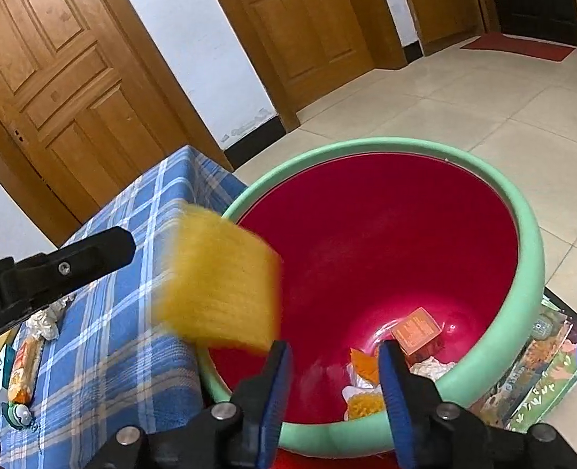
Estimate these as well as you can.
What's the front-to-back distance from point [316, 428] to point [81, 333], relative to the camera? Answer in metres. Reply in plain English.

By about 0.115 meters.

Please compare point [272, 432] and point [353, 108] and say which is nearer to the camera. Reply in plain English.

Point [272, 432], by the look of it.

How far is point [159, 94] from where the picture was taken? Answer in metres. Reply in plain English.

Looks like 1.559 meters.

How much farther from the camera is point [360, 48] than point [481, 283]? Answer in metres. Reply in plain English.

1.685 meters behind.

